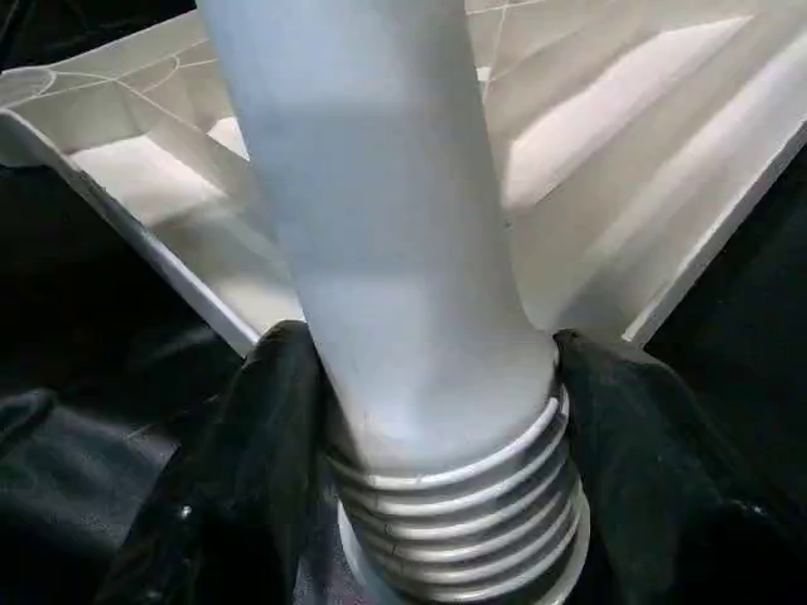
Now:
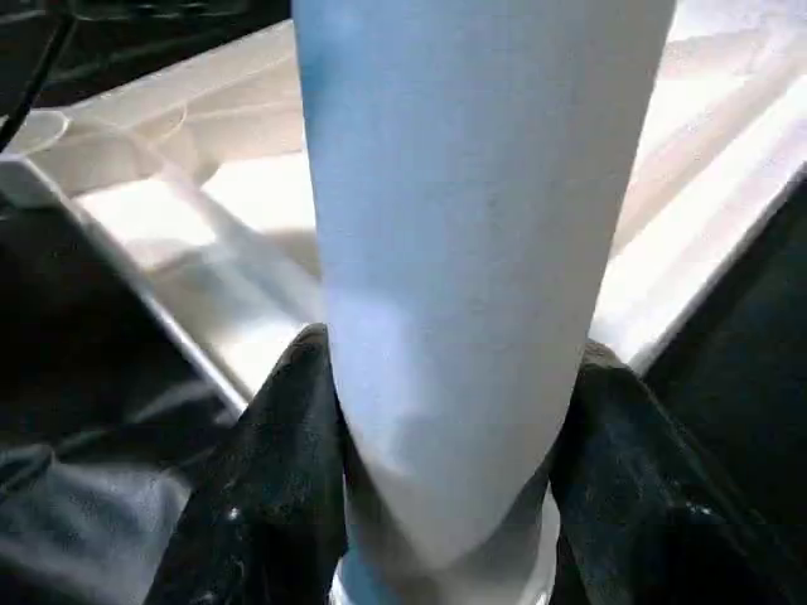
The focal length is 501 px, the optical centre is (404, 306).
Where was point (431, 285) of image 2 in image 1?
out of view
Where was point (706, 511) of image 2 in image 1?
on the gripper
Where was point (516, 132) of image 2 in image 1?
out of view
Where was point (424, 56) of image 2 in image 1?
out of view
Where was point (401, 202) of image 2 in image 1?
out of view
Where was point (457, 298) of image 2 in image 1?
out of view
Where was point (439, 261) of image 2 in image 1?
out of view
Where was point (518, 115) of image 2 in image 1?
out of view
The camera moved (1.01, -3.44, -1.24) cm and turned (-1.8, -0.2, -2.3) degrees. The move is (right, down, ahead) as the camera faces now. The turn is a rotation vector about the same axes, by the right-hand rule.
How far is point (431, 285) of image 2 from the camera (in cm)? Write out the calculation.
Same point in image 1: out of view, so can't triangulate
Estimated depth ≈ 6.2 cm
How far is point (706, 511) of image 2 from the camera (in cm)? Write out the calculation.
Same point in image 1: it moves with the camera, so can't triangulate
Estimated depth ≈ 6.0 cm
